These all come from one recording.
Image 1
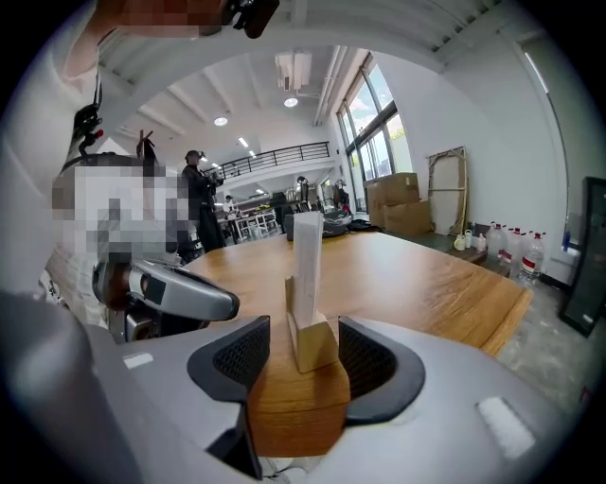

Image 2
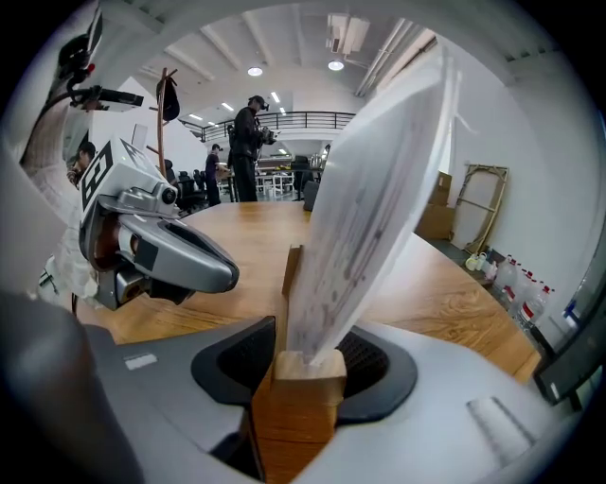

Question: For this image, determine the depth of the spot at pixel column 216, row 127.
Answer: ~4.67 m

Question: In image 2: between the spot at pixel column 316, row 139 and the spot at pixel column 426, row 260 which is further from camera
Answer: the spot at pixel column 316, row 139

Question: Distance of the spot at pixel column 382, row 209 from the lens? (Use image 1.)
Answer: ~2.40 m

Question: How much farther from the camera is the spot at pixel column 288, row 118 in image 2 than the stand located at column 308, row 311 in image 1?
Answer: 4.37 m

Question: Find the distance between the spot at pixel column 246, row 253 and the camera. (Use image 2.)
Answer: ~0.29 m

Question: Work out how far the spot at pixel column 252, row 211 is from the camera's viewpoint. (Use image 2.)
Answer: ~0.68 m

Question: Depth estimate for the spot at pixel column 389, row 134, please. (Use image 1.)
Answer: ~2.75 m

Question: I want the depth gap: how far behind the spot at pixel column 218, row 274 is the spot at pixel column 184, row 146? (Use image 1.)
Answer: ~4.39 m

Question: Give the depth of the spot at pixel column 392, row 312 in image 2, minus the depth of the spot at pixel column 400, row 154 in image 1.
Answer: -2.49 m

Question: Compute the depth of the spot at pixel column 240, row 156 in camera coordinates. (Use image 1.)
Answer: ~5.46 m

